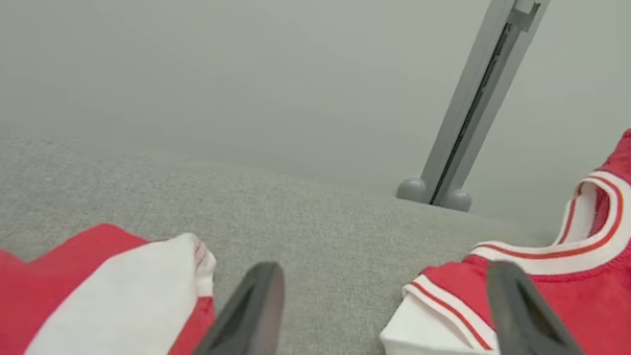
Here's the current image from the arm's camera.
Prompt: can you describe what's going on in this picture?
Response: two pieces of clothing or fabric are lying on a grey textured surface, one at the left and one at the right. a slanted metal post with rounded feet stands behind them against a plain pale wall or panel. two dark, blurry gripper fingers poke up from the bottom edge.

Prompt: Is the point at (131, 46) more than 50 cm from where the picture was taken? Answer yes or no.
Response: Yes.

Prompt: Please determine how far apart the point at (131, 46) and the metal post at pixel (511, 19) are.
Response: 44.3 cm.

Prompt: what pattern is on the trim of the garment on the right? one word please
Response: striped

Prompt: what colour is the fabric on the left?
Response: red and white

